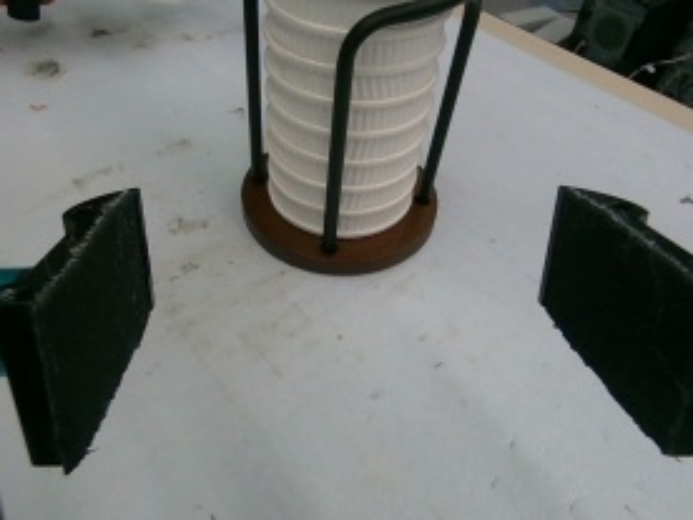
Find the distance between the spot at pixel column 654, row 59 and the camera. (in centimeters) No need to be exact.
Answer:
approx. 151 centimeters
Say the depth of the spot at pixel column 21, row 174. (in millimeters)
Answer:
approx. 304 millimeters
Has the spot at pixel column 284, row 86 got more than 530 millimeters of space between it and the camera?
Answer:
no
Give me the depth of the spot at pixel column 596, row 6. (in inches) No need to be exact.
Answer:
approx. 56 inches
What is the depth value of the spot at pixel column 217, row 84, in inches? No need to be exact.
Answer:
approx. 15 inches
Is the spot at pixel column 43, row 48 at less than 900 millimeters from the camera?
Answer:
yes
